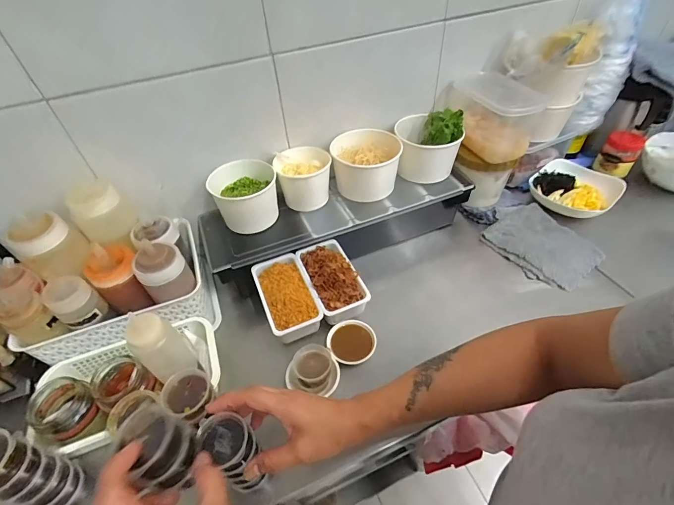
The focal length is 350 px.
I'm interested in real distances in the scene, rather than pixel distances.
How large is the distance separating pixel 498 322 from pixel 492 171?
28.4 centimetres

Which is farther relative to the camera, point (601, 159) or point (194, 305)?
point (601, 159)

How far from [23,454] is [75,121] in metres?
0.402

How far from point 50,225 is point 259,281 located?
274 mm

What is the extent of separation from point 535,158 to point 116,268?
2.704 ft

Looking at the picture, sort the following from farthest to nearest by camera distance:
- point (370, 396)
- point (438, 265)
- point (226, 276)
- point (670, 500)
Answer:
point (438, 265)
point (226, 276)
point (370, 396)
point (670, 500)

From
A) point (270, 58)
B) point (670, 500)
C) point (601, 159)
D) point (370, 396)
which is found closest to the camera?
point (670, 500)

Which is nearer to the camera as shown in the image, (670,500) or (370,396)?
(670,500)

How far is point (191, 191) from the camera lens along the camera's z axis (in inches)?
23.20

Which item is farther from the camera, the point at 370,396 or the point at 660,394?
the point at 370,396

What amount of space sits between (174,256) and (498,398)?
0.430m

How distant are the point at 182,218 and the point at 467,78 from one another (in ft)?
1.978

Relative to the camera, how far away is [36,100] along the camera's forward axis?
438mm

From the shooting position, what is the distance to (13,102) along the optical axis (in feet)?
1.407

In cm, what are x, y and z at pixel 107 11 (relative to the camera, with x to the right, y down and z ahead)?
(-27.7, -29.1, 41.7)

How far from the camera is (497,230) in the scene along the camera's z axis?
26.48 inches

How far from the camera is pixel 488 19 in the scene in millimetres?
611

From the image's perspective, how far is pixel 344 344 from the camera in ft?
1.817

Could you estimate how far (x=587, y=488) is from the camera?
0.203 metres

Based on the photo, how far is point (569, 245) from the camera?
0.636m

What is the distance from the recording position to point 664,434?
18.4 centimetres

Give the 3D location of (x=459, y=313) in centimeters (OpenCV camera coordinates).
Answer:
(21.0, 10.5, 59.6)

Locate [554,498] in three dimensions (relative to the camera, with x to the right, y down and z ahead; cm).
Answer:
(13.5, 15.3, 21.5)
